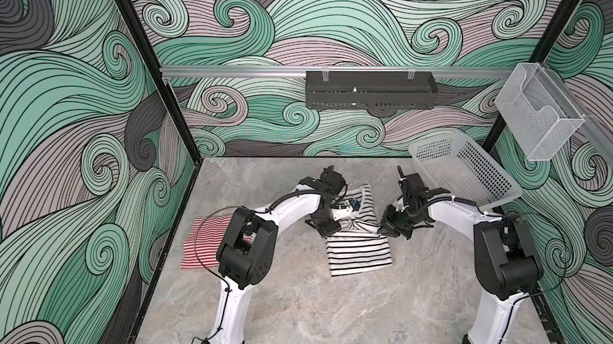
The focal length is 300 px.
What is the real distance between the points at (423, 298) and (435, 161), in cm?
56.7
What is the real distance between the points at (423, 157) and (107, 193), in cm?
104.8
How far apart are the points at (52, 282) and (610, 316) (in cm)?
125.6
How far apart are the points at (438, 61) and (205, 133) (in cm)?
89.3
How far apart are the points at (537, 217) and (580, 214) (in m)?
0.16
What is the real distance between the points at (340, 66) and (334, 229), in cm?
52.6
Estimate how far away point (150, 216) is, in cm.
96.3
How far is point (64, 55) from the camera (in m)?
0.64
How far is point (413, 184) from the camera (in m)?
0.81
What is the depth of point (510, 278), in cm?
51.1
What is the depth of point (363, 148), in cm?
124.6
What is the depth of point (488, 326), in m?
0.60
